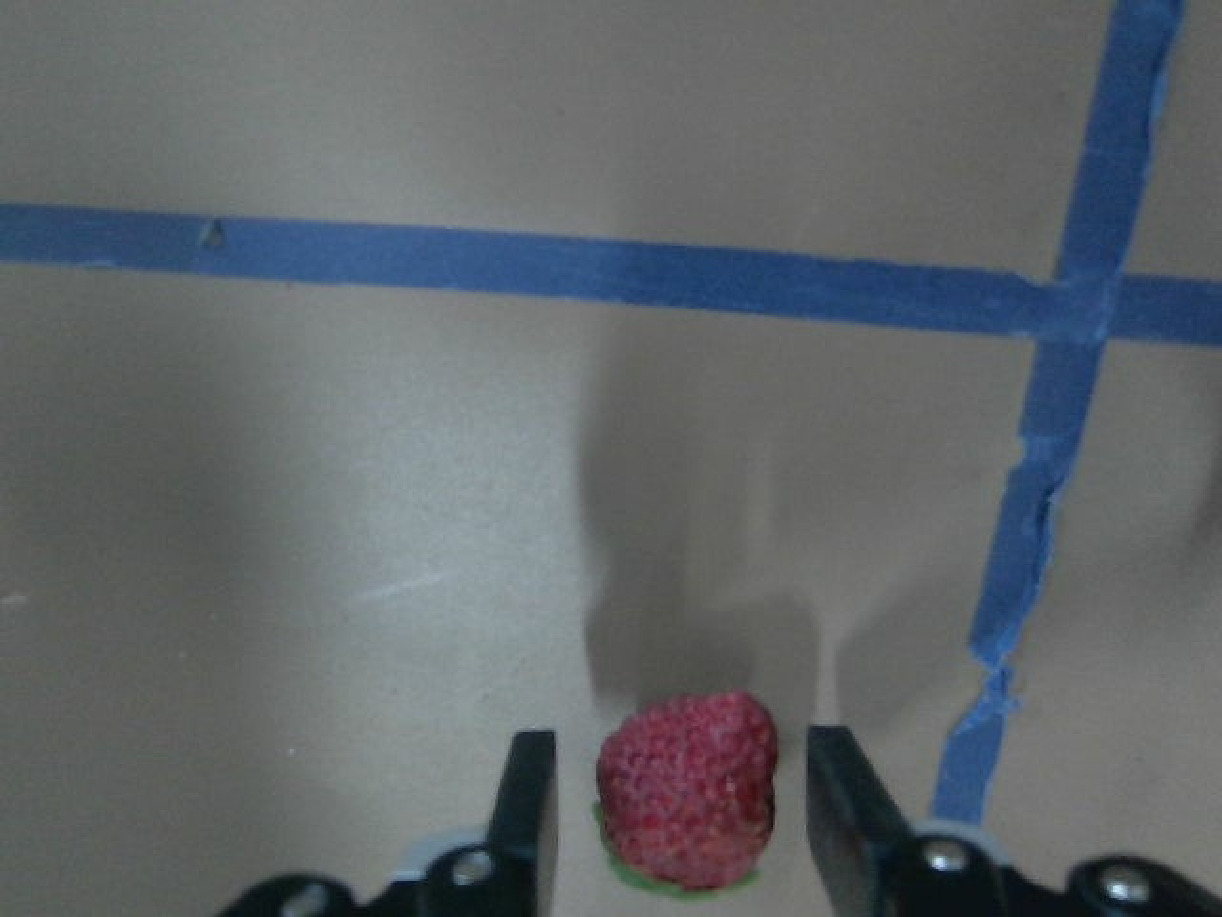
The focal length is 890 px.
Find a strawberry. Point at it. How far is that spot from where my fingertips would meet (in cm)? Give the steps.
Where the fingertips would meet: pixel (681, 781), depth: about 16.0 cm
Strawberry: pixel (684, 768), depth: about 14.6 cm
Forward = object depth - fingertip depth = 14.6 - 16.0 = -1.4 cm
Right of the fingertips: about -0.1 cm
Down from the fingertips: about -0.7 cm
Total distance = sqrt(forward^2 + right^2 + down^2) = sqrt((-1.4)^2 + (-0.1)^2 + (-0.7)^2) = 1.6 cm
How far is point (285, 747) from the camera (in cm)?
18.1
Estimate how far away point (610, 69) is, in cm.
13.1
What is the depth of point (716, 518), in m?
0.152
